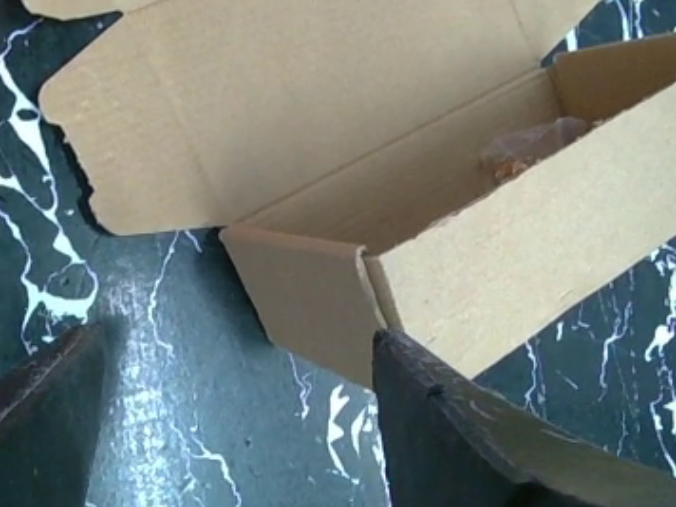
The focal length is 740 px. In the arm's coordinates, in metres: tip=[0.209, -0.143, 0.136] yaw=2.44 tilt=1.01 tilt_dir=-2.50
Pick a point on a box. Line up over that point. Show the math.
Box: at (342, 19)
Spot straight below the gripper: (119, 333)
Offset right in the image: about 0.088 m
Offset up in the image: about 0.131 m
Image right, in the arm's axes = (cos(yaw), sin(yaw)) = (cos(2.44), sin(2.44)) = (-0.764, 0.645)
Image up, in the arm's axes = (-sin(yaw), cos(yaw)) = (-0.645, -0.764)
Move = offset right * image right + offset up * image up = 0.088 * (-0.764, 0.645) + 0.131 * (-0.645, -0.764) = (-0.152, -0.043) m
Target = tip + move = (0.209, -0.143) + (-0.152, -0.043) = (0.057, -0.186) m
Length of the move = sqrt((-0.152)^2 + (-0.043)^2) = 0.158 m
Already lined up (within 0.02 m)? 0.158 >= 0.02, so no
